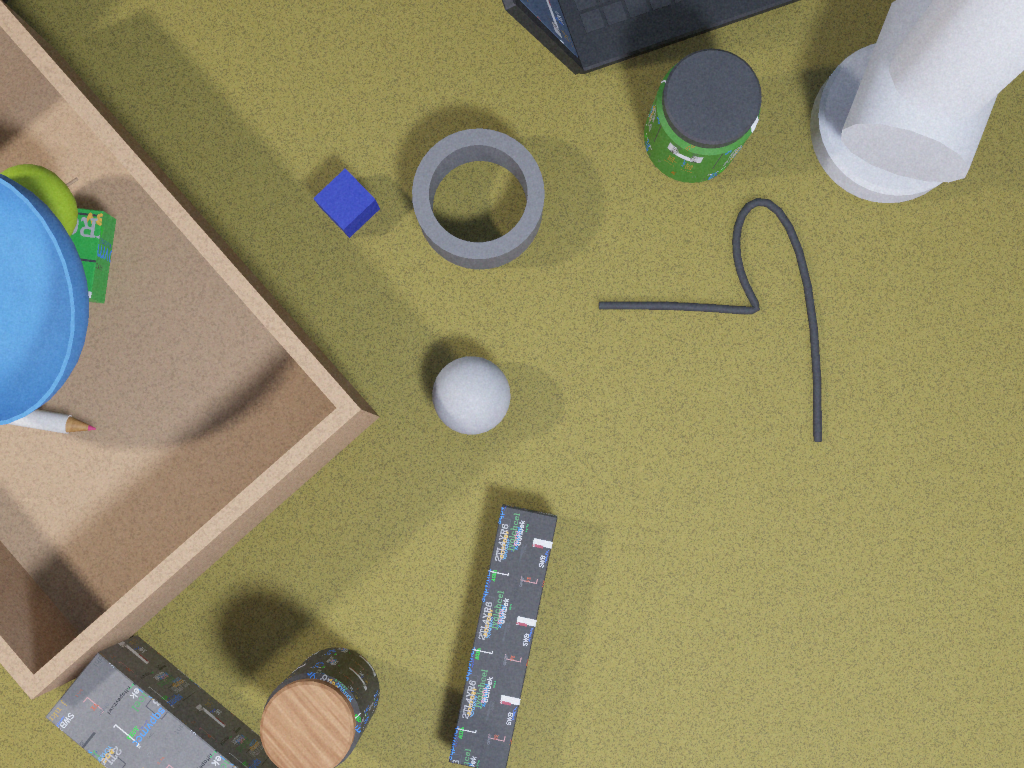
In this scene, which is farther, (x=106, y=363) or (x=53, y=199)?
(x=106, y=363)

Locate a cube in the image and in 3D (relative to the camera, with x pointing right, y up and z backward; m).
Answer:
(347, 203), at (-0.128, 0.141, -0.933)

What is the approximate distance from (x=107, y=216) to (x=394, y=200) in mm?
225

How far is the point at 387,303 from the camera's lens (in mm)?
962

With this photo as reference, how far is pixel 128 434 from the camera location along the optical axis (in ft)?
3.122

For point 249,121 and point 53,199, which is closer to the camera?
point 53,199

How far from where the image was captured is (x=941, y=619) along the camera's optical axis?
0.945m

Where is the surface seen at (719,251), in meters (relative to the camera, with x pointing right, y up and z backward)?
(0.167, 0.107, -0.965)

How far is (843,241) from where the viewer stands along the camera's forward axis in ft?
3.168

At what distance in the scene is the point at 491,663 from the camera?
90.3 cm

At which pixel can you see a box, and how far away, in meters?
[503, 638], 0.904 meters

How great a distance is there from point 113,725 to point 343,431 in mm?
263

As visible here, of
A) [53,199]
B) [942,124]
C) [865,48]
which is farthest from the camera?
[865,48]

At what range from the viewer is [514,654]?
90.3 cm

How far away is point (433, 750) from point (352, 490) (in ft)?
0.698

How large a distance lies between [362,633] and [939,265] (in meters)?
0.547

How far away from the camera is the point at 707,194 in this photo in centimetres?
96.8

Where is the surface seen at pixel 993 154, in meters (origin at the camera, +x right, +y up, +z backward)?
(0.390, 0.186, -0.971)

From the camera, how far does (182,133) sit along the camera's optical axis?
38.26 inches
